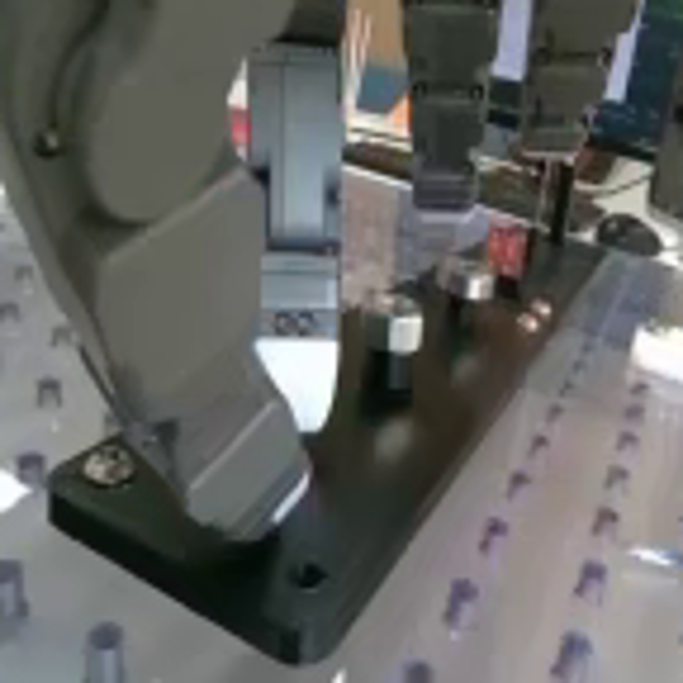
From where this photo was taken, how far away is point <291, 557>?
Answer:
around 0.128 meters
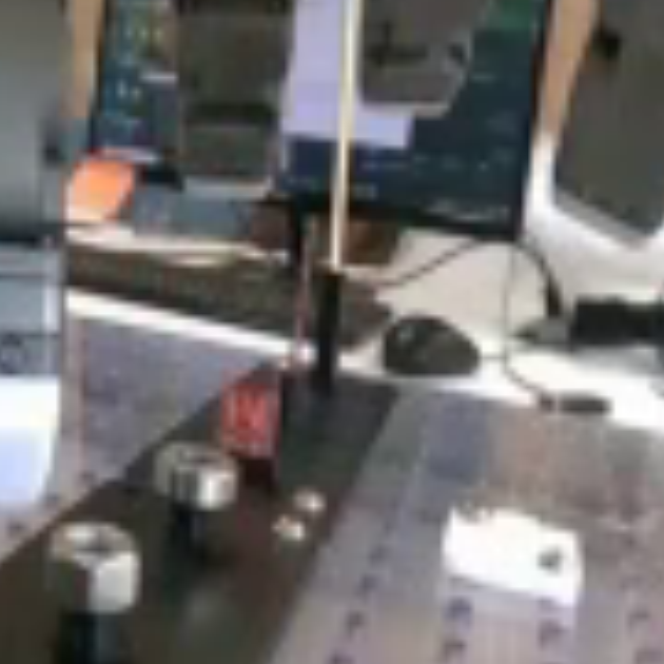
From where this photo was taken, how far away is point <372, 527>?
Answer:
around 0.325 meters
